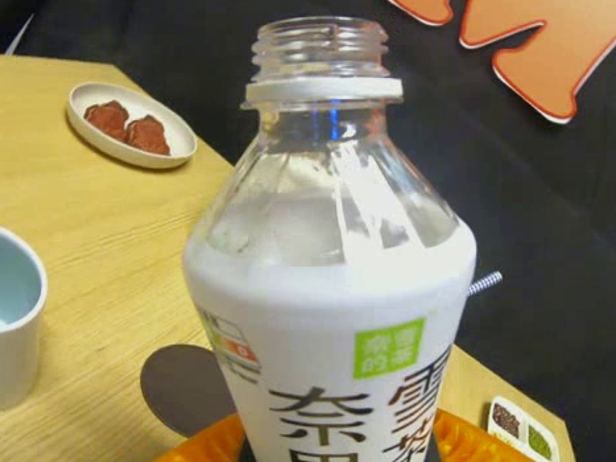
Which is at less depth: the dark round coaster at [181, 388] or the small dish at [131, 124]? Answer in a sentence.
Depth-wise, of the dark round coaster at [181, 388] and the small dish at [131, 124], the nearer is the dark round coaster.

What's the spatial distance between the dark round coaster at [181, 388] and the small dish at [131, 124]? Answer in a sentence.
Taking depth into account, the dark round coaster at [181, 388] and the small dish at [131, 124] are 44.5 cm apart.

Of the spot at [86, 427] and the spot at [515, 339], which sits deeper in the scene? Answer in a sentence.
Ranking the spot at [86, 427] and the spot at [515, 339] by depth, the farther comes out as the spot at [515, 339].

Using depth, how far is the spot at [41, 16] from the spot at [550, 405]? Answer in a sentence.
The direct distance between the spot at [41, 16] and the spot at [550, 405] works out to 138.9 cm.

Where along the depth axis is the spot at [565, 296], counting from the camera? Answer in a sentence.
The spot at [565, 296] appears at a camera distance of 53.4 cm.

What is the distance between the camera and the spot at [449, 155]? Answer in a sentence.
From the lens, the spot at [449, 155] is about 54.9 cm away.

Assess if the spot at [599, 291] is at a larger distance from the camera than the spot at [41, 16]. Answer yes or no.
No.

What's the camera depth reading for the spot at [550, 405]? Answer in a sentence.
Looking through the camera, the spot at [550, 405] is about 57.8 cm away.

